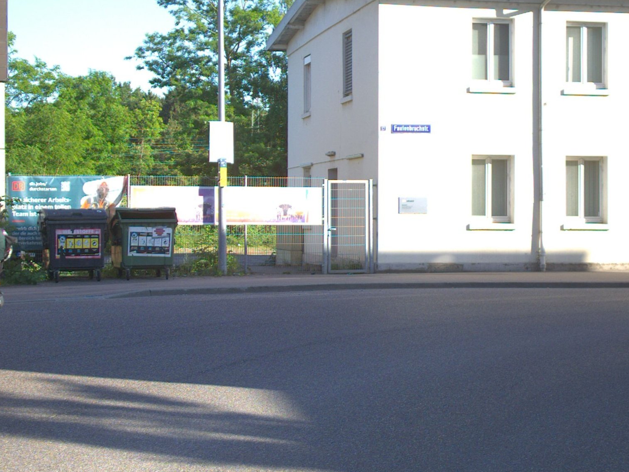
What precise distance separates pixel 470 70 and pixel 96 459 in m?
23.9

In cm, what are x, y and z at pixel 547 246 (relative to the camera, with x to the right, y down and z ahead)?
(519, 24, 3184)

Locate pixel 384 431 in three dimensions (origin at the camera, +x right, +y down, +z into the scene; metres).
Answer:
(0.51, 1.40, 10.20)

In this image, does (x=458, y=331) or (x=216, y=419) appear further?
(x=458, y=331)

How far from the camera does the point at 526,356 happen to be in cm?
1574

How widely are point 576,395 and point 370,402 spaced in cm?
203

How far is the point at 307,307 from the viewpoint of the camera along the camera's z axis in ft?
71.3

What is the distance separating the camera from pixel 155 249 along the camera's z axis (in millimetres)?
28514

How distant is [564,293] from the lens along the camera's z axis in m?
27.5

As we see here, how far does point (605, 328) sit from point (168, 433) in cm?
1093

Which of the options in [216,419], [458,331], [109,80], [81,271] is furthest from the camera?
[109,80]

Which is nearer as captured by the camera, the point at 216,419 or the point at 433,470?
the point at 433,470

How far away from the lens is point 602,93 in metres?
32.2

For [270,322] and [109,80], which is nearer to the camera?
[270,322]

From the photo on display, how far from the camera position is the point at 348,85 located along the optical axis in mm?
35433

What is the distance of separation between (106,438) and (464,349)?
7.34 metres

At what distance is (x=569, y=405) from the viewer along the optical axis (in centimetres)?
1183

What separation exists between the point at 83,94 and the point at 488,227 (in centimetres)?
3345

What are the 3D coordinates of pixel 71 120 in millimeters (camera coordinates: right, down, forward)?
(-9052, -4296, 52871)

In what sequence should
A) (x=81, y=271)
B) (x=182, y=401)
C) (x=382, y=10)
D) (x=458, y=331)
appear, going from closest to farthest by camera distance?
(x=182, y=401)
(x=458, y=331)
(x=81, y=271)
(x=382, y=10)

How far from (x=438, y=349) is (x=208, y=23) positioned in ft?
168

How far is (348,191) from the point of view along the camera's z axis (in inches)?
1431

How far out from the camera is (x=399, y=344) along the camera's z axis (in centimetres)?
1651
